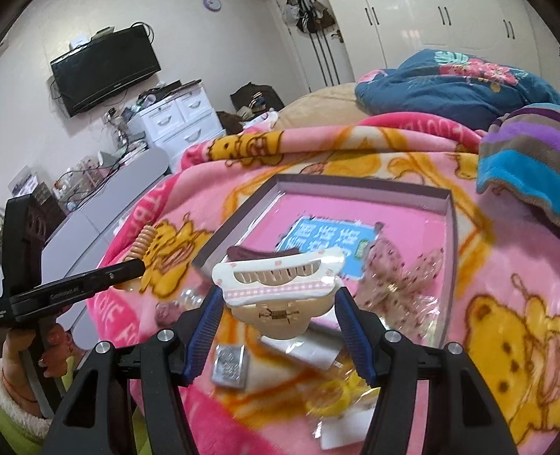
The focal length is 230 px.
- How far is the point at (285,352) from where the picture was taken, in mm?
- Around 179mm
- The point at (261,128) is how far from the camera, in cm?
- Around 69.1cm
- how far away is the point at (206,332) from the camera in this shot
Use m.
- Around 0.084m
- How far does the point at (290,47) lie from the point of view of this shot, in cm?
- Around 257.5cm
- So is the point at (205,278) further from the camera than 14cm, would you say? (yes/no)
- Yes
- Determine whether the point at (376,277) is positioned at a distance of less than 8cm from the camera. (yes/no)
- No
